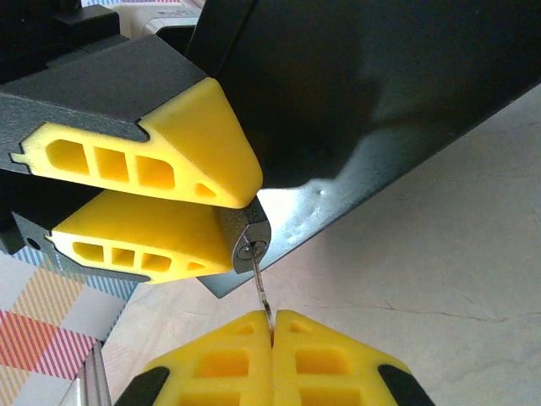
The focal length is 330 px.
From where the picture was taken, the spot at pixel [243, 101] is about 0.118 metres away.
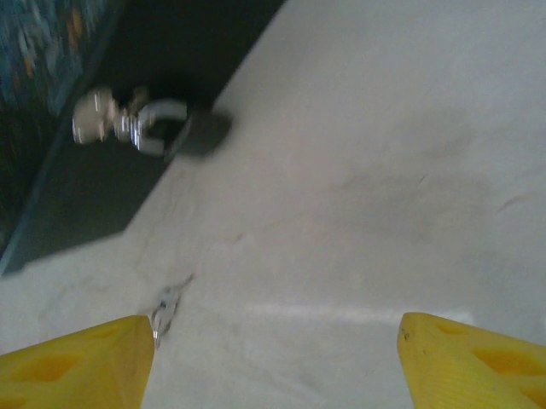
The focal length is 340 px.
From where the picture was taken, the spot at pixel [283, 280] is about 0.196 metres away.
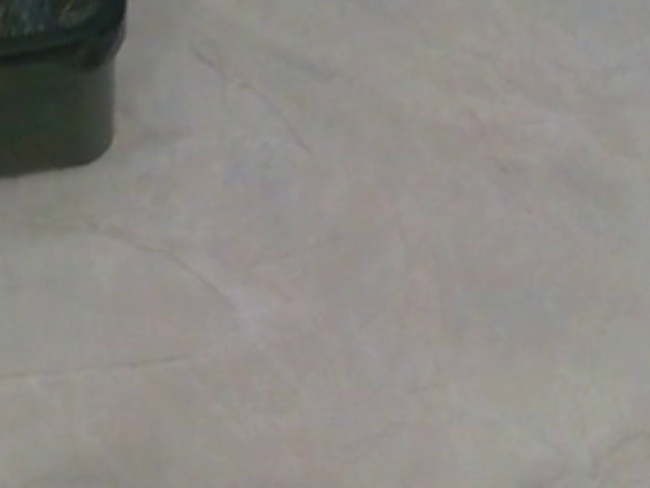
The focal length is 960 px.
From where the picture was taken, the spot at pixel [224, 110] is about 0.293 metres away.
